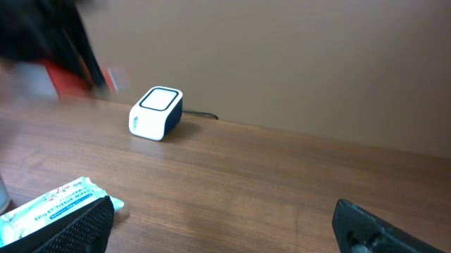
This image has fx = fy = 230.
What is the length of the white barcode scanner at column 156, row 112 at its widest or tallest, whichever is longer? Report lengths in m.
0.144

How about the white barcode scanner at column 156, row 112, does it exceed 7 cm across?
yes

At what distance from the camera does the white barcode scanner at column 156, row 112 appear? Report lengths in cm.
49.5

